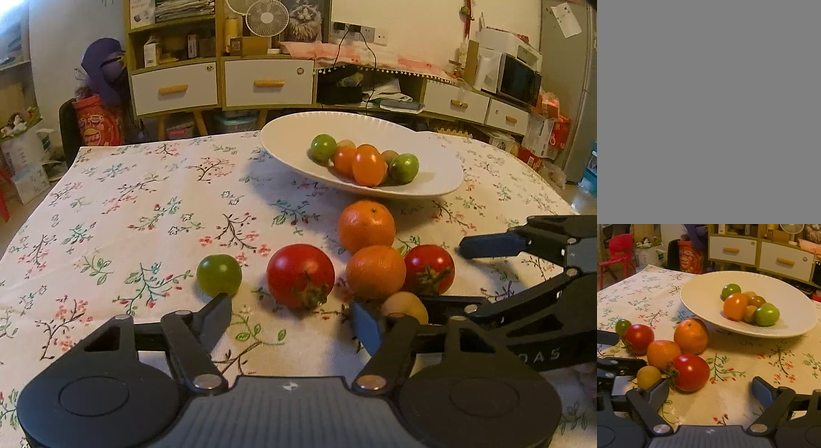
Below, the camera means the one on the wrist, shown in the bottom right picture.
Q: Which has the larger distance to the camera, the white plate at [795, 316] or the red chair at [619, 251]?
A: The red chair is further away.
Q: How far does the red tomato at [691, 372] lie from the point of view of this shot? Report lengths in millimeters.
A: Depth: 139 millimeters.
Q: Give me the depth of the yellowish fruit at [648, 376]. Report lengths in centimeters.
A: Maybe 13.6 centimeters.
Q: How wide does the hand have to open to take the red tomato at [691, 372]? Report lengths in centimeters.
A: My estimate is 2.9 centimeters.
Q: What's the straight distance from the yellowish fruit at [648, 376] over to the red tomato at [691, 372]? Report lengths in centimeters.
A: Straight line: 3.8 centimeters.
